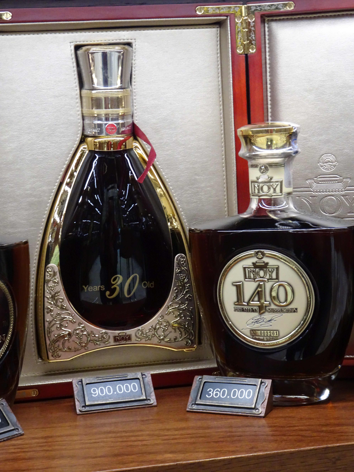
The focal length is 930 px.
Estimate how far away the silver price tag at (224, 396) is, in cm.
83.2
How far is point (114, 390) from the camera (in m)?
0.844
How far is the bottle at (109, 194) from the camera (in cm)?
90.5
